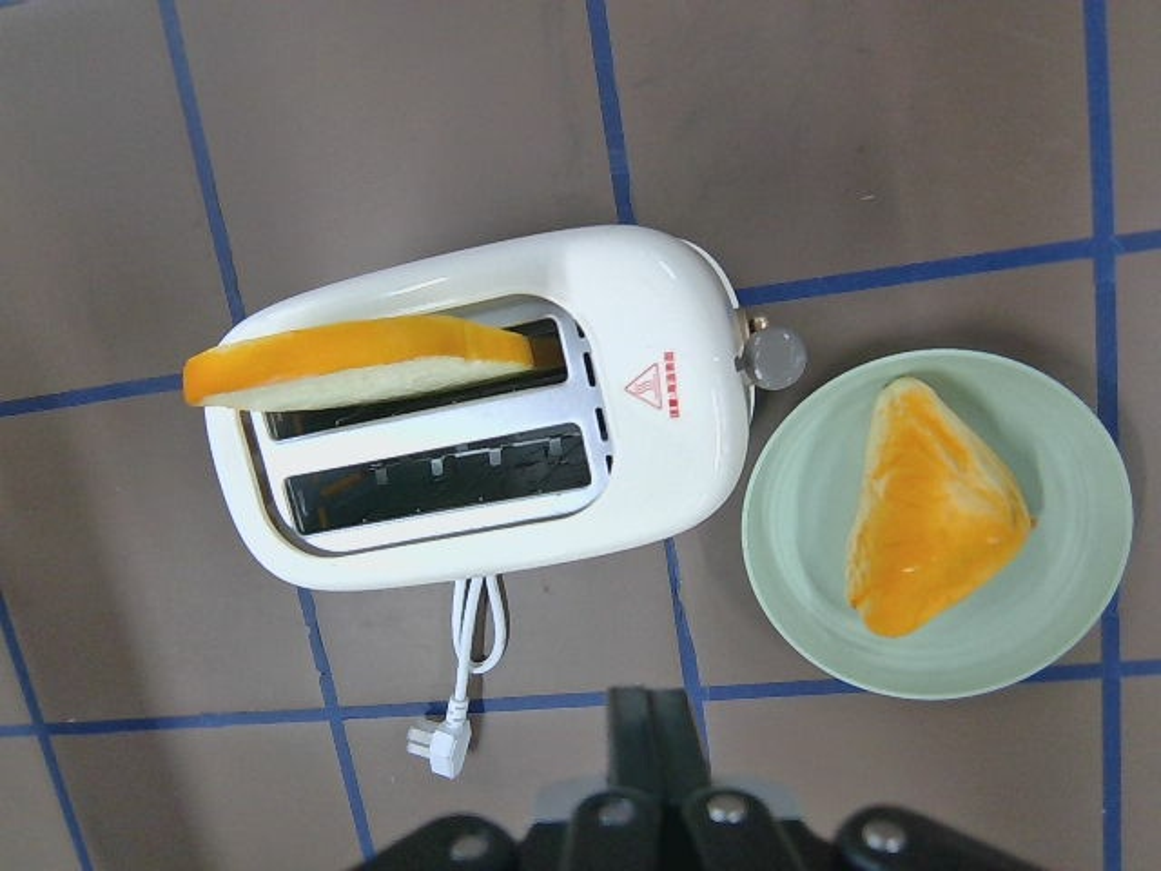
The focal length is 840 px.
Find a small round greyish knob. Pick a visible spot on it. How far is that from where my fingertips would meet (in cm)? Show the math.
Where the fingertips would meet: pixel (648, 745), depth ≈ 16.0 cm
Small round greyish knob: pixel (771, 362), depth ≈ 32.8 cm
Ahead = object depth − fingertip depth = 32.8 − 16.0 = 16.8 cm
Right of the fingertips ≈ 6.0 cm
Down from the fingertips ≈ -8.7 cm
Distance = √(ahead² + right² + down²) = √(16.8² + 6.0² + (-8.7)²) = 19.8 cm
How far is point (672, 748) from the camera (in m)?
0.13
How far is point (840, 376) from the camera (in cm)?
43.8
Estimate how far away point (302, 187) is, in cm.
48.9
